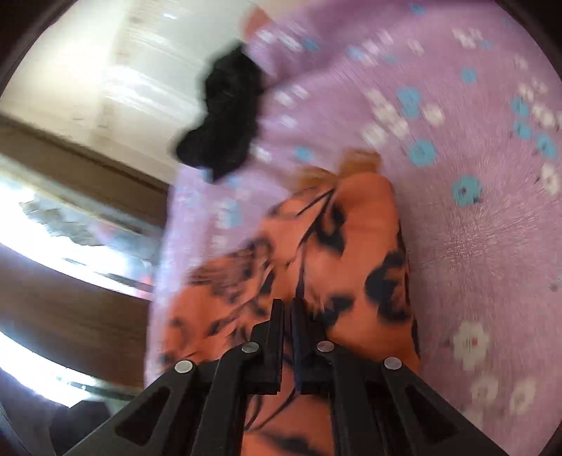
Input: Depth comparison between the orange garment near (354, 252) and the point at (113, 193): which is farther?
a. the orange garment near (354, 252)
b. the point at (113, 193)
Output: b
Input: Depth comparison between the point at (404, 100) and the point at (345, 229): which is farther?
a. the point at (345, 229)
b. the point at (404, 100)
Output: b
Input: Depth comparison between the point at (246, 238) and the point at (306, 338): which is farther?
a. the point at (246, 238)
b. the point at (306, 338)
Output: a
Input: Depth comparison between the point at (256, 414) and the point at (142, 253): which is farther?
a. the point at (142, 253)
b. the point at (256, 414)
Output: a
